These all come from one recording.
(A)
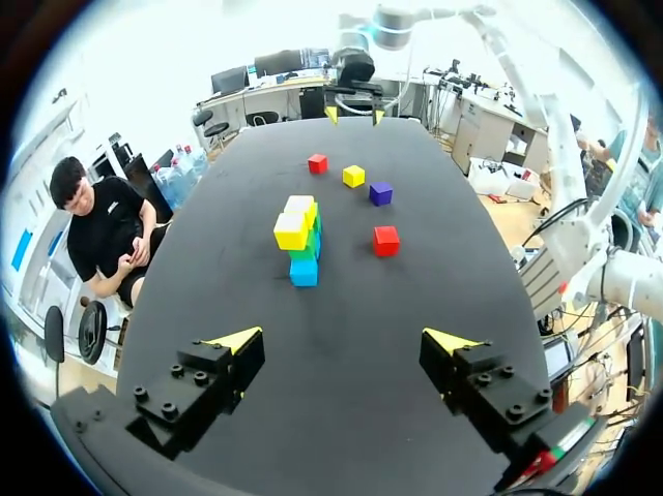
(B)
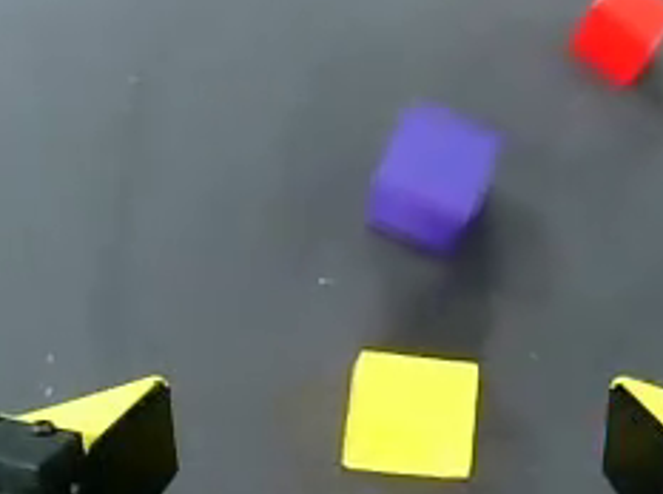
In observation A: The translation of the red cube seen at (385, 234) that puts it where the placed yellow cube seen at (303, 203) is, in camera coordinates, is 11 centimeters left, 3 centimeters up and 5 centimeters back.
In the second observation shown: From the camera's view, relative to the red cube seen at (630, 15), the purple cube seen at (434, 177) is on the left.
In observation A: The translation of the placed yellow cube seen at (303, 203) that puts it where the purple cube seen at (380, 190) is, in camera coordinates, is 11 centimeters right, 5 centimeters up and 11 centimeters forward.
